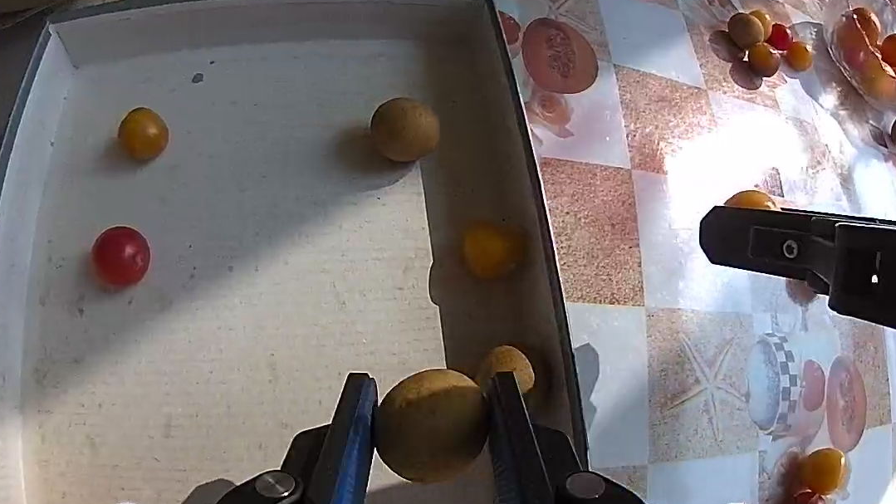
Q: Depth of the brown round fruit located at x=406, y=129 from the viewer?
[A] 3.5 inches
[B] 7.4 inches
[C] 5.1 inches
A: [B] 7.4 inches
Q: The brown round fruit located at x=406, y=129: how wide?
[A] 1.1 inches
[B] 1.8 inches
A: [A] 1.1 inches
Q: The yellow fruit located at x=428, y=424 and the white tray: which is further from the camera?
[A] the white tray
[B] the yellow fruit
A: [A] the white tray
